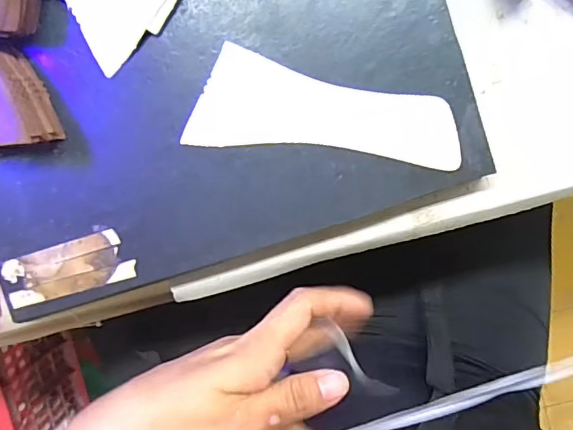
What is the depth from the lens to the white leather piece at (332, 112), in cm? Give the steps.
Opposite edges: (195, 102), (457, 129)
True size across the line of sight ~ 15.4 cm
Apparent size = sqrt((457 - 195)**2 + (129 - 102)**2) = 263 px
Focal length ~ 510 px
Distance = focal length * true size / apparent size = 510 * 15.4 / 263 = 29.9 cm
